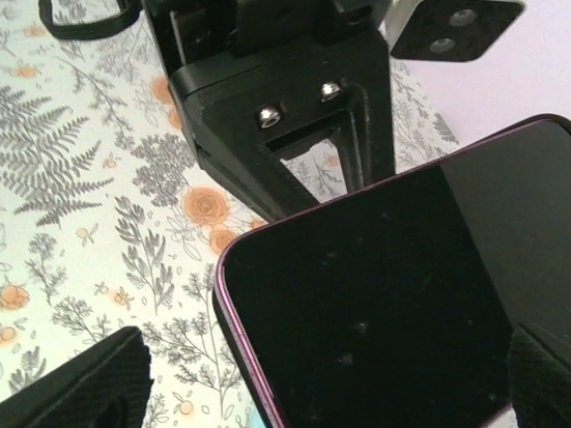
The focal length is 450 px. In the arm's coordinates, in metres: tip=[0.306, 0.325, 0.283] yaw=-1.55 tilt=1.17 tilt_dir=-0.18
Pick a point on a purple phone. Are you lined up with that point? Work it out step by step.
Purple phone: at (378, 290)
Where the gripper would land if lowered vertically: (309, 371)
Gap right in the image ≈ 0.016 m
Gap up in the image ≈ 0.022 m
Image right, in the arm's axes = (cos(yaw), sin(yaw)) = (cos(-1.55), sin(-1.55)) = (0.021, -1.000)
Image up, in the arm's axes = (-sin(yaw), cos(yaw)) = (1.000, 0.021)
Move = gap right · image right + gap up · image up = 0.016 · (0.021, -1.000) + 0.022 · (1.000, 0.021) = (0.022, -0.016) m
Target = tip + move = (0.306, 0.325) + (0.022, -0.016) = (0.328, 0.309) m
Length of the move = √(0.022² + (-0.016)²) = 0.027 m
Lined up (within 0.02 m)? 0.027 ≥ 0.02, so no
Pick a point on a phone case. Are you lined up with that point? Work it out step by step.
Phone case: at (226, 313)
Where the gripper would land if lowered vertically: (309, 371)
Gap right in the image ≈ -0.021 m
Gap up in the image ≈ 0.010 m
Image right, in the arm's axes = (cos(yaw), sin(yaw)) = (cos(-1.55), sin(-1.55)) = (0.021, -1.000)
Image up, in the arm's axes = (-sin(yaw), cos(yaw)) = (1.000, 0.021)
Move = gap right · image right + gap up · image up = -0.021 · (0.021, -1.000) + 0.010 · (1.000, 0.021) = (0.010, 0.021) m
Target = tip + move = (0.306, 0.325) + (0.010, 0.021) = (0.316, 0.346) m
Length of the move = √(0.010² + 0.021²) = 0.023 m
Lined up (within 0.02 m)? 0.023 ≥ 0.02, so no
